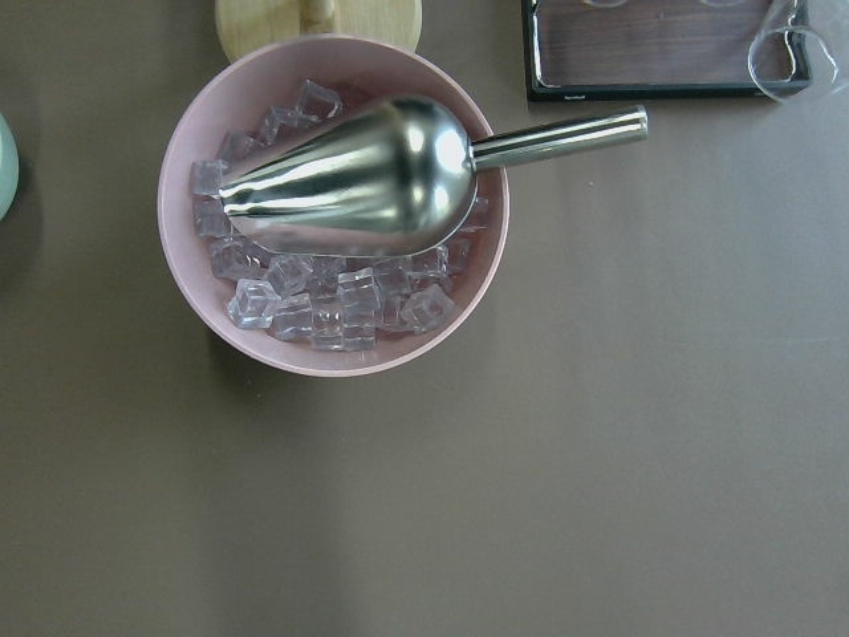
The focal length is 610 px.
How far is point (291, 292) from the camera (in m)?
0.382
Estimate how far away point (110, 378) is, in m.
0.427
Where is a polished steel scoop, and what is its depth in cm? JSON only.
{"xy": [381, 185], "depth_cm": 34.0}
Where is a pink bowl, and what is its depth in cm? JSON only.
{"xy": [267, 78], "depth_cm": 37.5}
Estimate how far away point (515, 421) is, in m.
0.440
